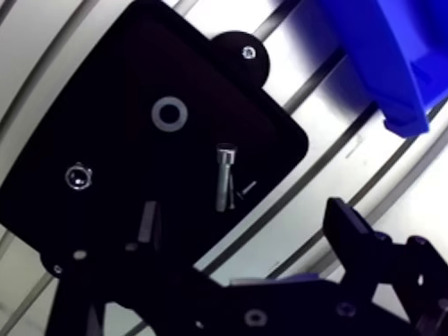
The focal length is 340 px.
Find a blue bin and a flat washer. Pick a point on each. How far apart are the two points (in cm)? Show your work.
Blue bin: at (424, 54), depth ≈ 20.9 cm
Flat washer: at (168, 113), depth ≈ 22.2 cm
Gap in the image plane ≈ 20.6 cm
Depth gap = 22.2 - 20.9 = 1.3 cm
Distance = sqrt(gap in the image plane^2 + depth gap^2) = sqrt(20.6^2 + 1.3^2) = 20.6 cm
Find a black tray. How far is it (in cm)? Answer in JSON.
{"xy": [121, 88], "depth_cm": 21.5}
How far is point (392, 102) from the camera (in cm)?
18.7
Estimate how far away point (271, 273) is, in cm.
28.6
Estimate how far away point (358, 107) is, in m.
0.228
